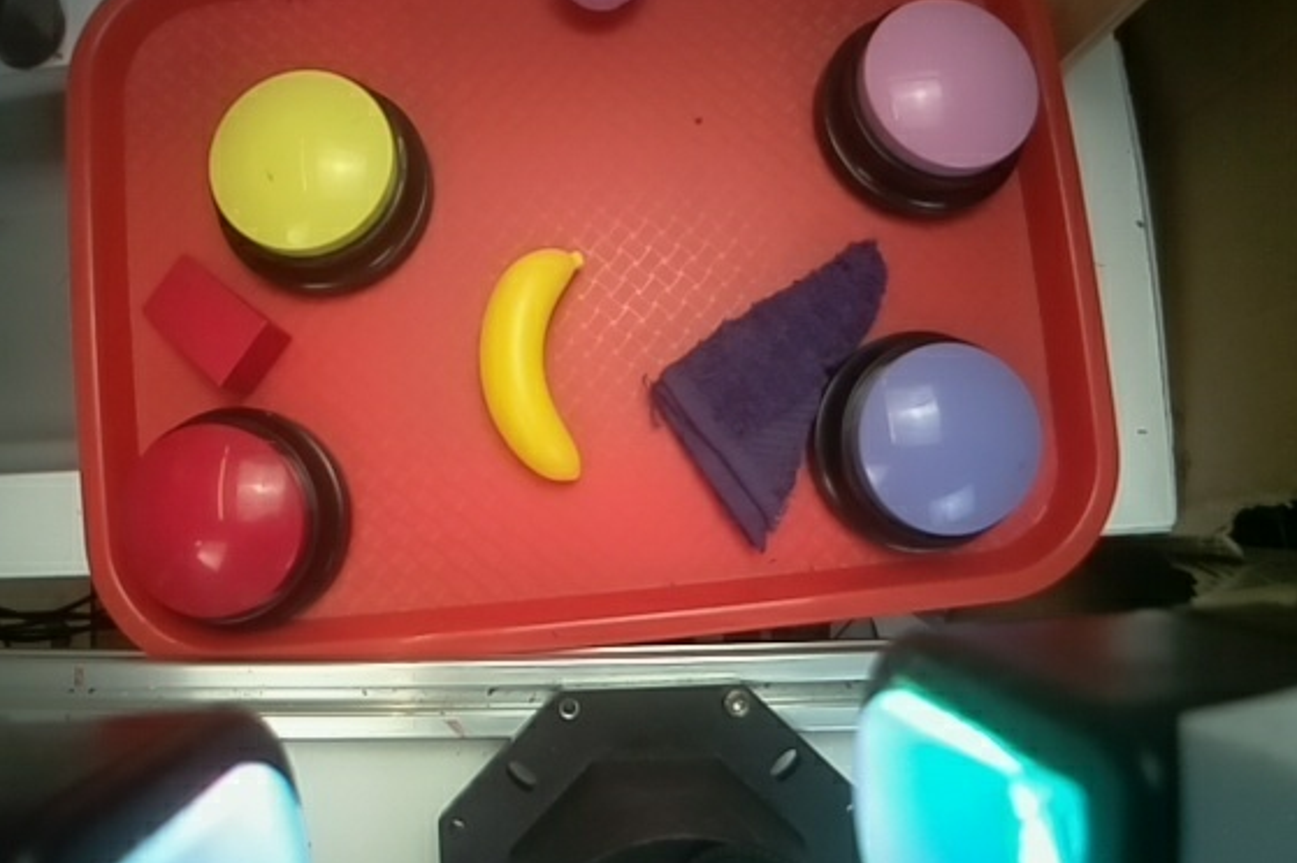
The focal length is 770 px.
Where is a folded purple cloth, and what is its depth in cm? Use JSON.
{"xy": [769, 376], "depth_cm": 28.8}
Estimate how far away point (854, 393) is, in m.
0.280
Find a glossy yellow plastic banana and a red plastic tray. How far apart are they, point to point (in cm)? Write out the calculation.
Glossy yellow plastic banana: at (530, 365), depth ≈ 27.9 cm
Red plastic tray: at (583, 585), depth ≈ 29.3 cm
Offset across the image ≈ 8.4 cm
Depth offset = 29.3 − 27.9 = 1.4 cm
Total distance = √(offset across the image² + depth offset²) = √(8.4² + 1.4²) = 8.5 cm
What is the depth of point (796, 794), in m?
0.255
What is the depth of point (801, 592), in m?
0.288
